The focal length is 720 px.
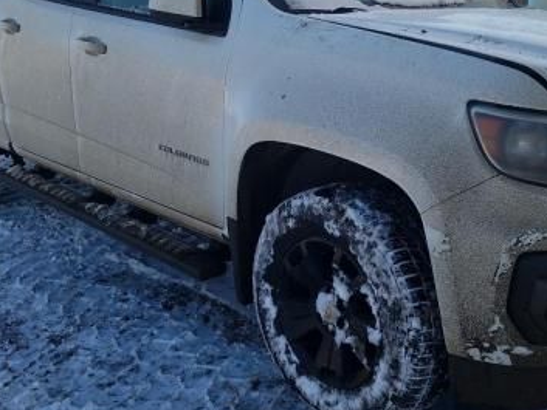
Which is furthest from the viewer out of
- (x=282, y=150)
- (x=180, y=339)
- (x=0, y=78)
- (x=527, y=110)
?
(x=0, y=78)

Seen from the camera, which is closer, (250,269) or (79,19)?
(250,269)

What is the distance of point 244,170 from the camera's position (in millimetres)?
2480

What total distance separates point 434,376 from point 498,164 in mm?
652

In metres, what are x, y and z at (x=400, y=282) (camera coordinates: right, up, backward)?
(0.35, -0.21, -1.97)

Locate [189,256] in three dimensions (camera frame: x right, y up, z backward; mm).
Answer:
(-321, -196, -2849)

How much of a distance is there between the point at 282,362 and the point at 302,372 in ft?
0.29

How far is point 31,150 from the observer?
3.83 meters

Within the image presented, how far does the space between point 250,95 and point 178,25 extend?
51 cm

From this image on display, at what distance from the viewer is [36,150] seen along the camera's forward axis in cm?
378

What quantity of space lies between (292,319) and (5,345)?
1326mm

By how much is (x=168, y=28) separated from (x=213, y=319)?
1.22m

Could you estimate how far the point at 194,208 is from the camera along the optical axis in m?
2.80

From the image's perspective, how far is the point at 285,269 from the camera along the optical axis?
2.38 metres

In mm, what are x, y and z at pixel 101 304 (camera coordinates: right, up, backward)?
(-760, -437, -3318)

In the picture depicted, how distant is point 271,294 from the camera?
7.96ft

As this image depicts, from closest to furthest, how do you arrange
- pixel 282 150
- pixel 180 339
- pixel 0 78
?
pixel 282 150
pixel 180 339
pixel 0 78

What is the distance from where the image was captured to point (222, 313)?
3.15 metres

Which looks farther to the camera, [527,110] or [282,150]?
[282,150]

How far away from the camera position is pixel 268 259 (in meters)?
2.40

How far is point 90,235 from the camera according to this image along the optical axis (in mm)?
4137

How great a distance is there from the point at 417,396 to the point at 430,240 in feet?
1.58

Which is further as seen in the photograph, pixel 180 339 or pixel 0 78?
pixel 0 78
